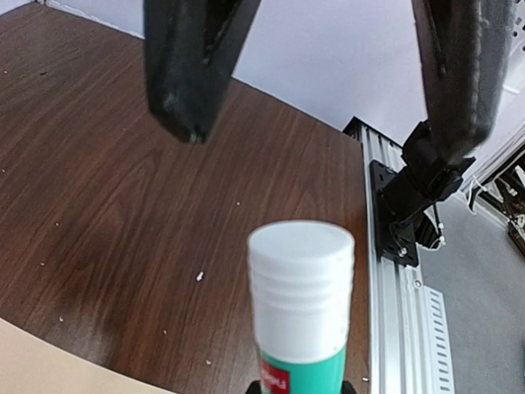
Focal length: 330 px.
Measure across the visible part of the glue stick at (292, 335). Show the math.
Real size ≈ 1.8 cm
Endpoints: (255, 335), (346, 335)
Apparent size = 346 − 255 = 91 px
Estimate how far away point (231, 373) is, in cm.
24.1
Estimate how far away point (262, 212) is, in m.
0.363
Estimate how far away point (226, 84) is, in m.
0.069
